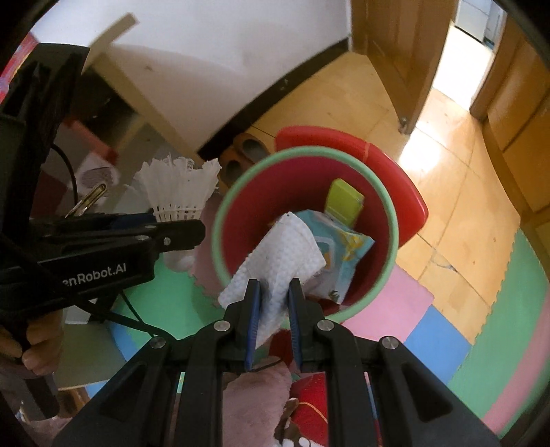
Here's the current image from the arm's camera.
Measure the straight-line distance from the crumpled white paper towel located at x=278, y=254 to the yellow-green pack located at x=344, y=199.

Straight line: 8.4 inches.

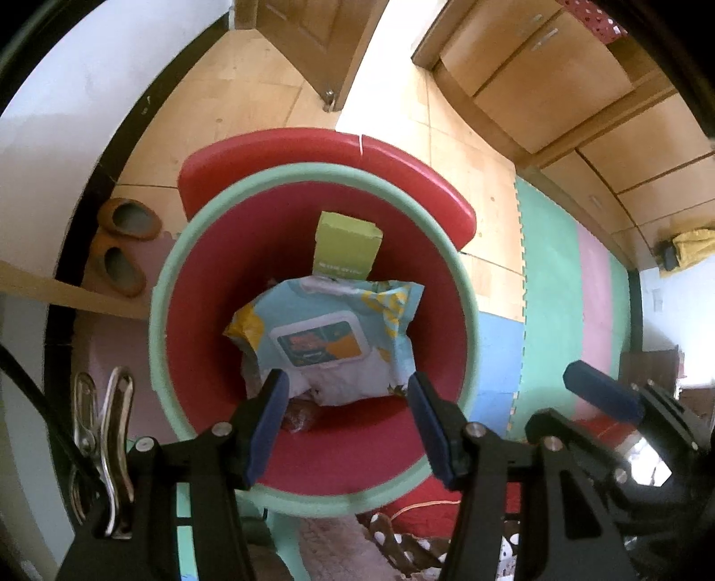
Measure the straight-line distance from the green carton located at x=346, y=246 to the red bin located at x=215, y=286.

Straight line: 4.8 inches.

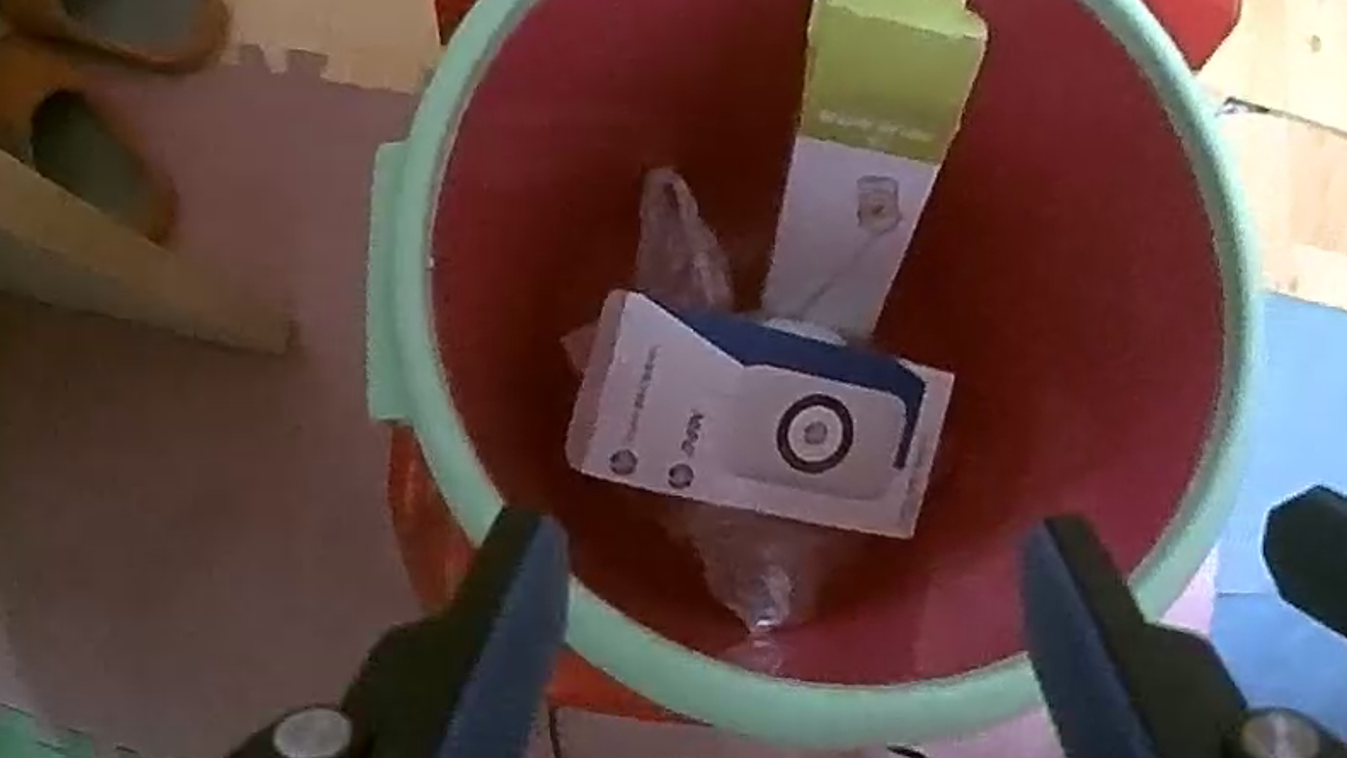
Measure the straight-line distance from the flat white-blue box located at x=758, y=418 to the tall green-white carton located at x=874, y=157.

Straight line: 4.8 inches.

